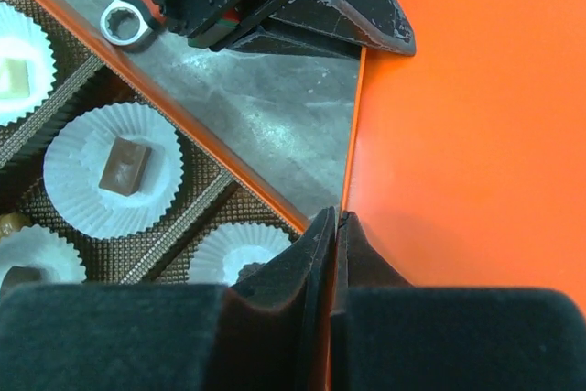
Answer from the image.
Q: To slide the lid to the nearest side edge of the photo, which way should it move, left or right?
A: right
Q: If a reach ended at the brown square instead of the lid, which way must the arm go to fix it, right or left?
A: right
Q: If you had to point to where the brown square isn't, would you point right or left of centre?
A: right
